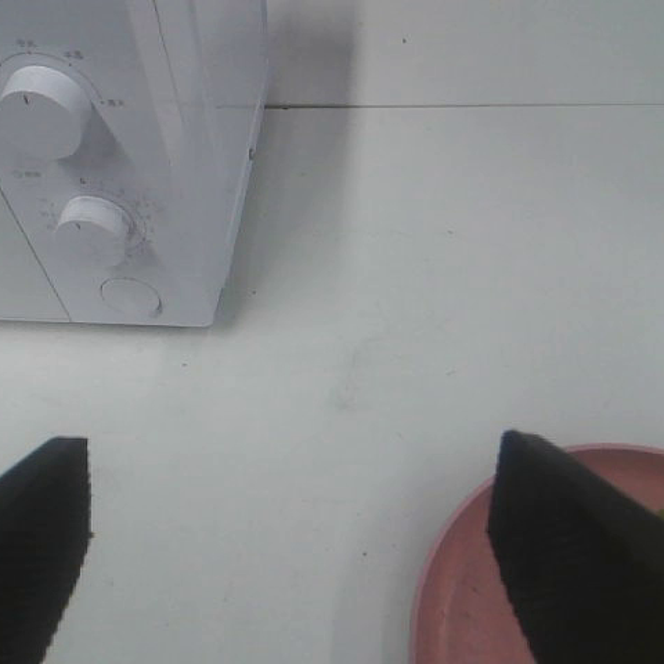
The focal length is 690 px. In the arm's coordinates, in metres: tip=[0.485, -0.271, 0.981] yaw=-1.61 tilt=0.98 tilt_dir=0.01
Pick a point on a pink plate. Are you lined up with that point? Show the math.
Pink plate: at (464, 601)
Spot straight below the gripper: below the image
Offset right in the image ≈ 0.071 m
Offset up in the image ≈ 0.032 m
Image right, in the arm's axes = (cos(yaw), sin(yaw)) = (cos(-1.61), sin(-1.61)) = (-0.039, -0.999)
Image up, in the arm's axes = (-sin(yaw), cos(yaw)) = (0.999, -0.039)
Move = offset right × image right + offset up × image up = 0.071 × (-0.039, -0.999) + 0.032 × (0.999, -0.039) = (0.029, -0.072) m
New position = tip + move = (0.485, -0.271) + (0.029, -0.072) = (0.514, -0.343) m
Distance to move = √(0.029² + (-0.072)²) = 0.078 m
Lined up (within 0.02 m)? 0.078 ≥ 0.02, so no
